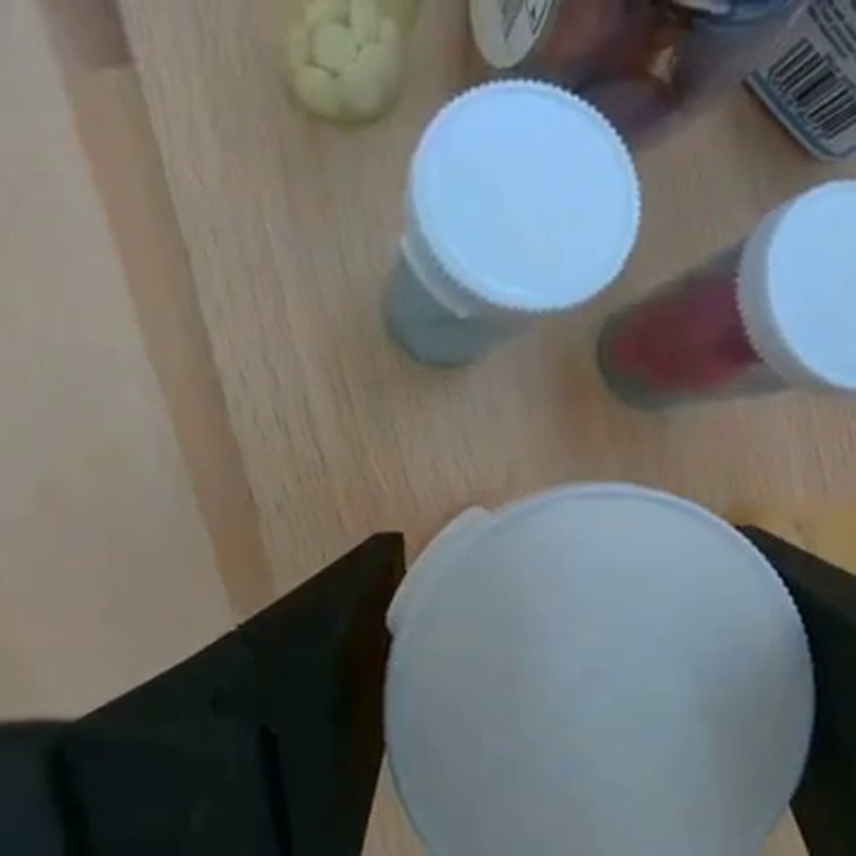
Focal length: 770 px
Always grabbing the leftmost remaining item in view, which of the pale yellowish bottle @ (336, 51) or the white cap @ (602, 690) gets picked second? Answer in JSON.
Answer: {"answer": "the white cap"}
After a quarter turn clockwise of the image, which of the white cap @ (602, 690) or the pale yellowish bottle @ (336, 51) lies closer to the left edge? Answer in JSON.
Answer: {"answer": "the white cap"}
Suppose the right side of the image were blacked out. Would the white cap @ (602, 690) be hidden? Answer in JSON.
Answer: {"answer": "yes"}
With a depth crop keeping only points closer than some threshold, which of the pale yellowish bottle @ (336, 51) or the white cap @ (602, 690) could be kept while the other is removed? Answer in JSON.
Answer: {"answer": "the white cap"}
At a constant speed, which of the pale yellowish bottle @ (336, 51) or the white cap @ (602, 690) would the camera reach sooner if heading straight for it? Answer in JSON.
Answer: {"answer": "the white cap"}
